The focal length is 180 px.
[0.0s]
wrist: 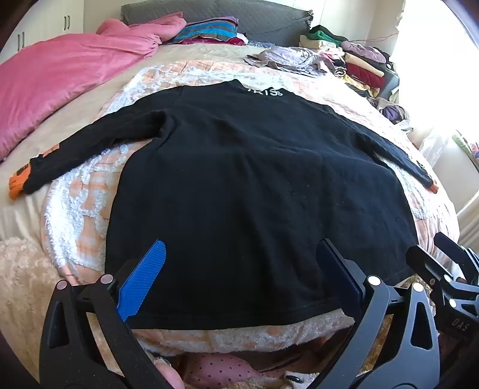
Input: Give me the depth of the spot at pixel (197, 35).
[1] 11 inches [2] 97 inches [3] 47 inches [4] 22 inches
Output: 3
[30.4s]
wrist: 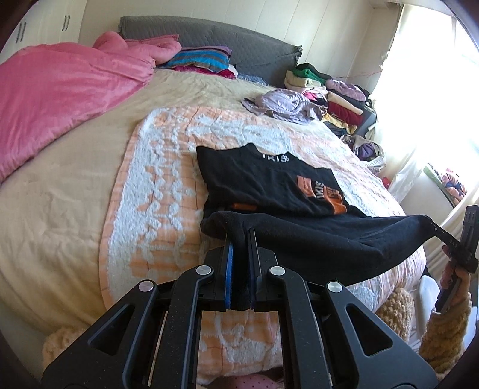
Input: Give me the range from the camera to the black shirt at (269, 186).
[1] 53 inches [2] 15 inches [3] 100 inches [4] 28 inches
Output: 2
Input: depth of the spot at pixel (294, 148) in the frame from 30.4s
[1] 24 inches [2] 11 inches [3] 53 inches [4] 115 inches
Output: 1
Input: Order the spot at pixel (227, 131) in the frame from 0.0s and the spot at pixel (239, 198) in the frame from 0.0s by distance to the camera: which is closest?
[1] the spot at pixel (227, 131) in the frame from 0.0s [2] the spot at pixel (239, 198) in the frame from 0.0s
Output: 2
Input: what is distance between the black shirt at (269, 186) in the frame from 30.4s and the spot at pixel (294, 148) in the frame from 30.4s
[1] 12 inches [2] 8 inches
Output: 1
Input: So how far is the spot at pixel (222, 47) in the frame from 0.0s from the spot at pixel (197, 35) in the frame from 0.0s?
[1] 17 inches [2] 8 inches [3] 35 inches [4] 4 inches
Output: 1
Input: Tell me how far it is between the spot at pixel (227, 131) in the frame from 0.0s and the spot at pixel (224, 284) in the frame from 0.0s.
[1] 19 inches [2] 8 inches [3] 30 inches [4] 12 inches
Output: 2
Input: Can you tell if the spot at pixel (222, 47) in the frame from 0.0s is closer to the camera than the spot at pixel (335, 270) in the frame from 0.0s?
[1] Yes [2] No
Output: 2
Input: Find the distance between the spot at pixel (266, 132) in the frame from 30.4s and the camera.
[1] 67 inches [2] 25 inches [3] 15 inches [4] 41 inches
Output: 2
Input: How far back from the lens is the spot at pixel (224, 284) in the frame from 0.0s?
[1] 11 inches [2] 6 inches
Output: 2
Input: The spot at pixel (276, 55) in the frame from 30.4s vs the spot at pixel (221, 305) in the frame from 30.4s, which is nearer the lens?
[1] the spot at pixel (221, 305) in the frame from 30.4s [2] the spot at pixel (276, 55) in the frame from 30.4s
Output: 1
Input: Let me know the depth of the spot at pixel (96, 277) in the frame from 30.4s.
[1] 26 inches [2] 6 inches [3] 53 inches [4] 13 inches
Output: 2
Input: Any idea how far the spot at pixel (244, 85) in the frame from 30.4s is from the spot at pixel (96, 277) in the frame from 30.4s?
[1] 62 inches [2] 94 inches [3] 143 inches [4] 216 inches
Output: 1
